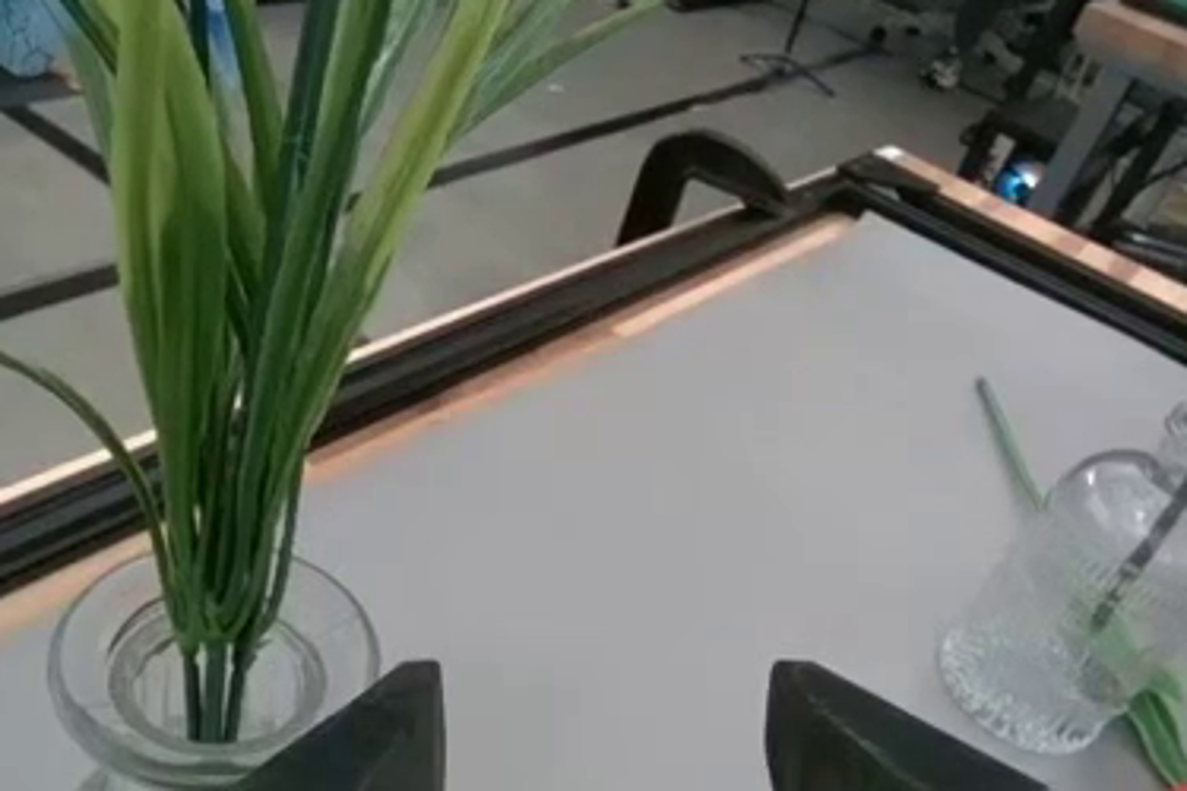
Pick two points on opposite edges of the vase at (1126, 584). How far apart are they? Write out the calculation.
Real size ≈ 5.9 cm
Edge pixels: (1044, 505), (1183, 640)
Size in pixels = √((1183 - 1044)² + (640 - 505)²) = 194 px
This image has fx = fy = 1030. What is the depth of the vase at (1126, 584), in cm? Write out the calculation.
Depth = focal length · real size / size in pixels = 1030 · 5.9 / 194 = 31.3 cm
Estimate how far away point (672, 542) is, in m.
0.425
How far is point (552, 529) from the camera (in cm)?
41.5
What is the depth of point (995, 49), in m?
4.078
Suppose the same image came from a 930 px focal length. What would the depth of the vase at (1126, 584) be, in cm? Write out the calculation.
Depth = focal length · real size / size in pixels = 930 · 5.9 / 194 = 28.3 cm
